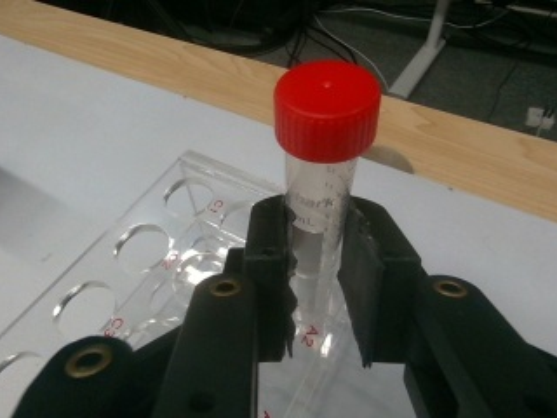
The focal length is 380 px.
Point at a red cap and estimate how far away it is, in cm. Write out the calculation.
Position in the image: (328, 91)
Endpoints: (275, 112), (378, 112)
Apparent size = 378 - 275 = 103 px
Actual size ≈ 1.6 cm
Distance from the camera = focal length * actual size / apparent size = 380 * 1.6 / 103 = 5.9 cm
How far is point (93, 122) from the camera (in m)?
0.28
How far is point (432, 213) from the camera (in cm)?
21.2
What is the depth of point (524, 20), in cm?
156.9
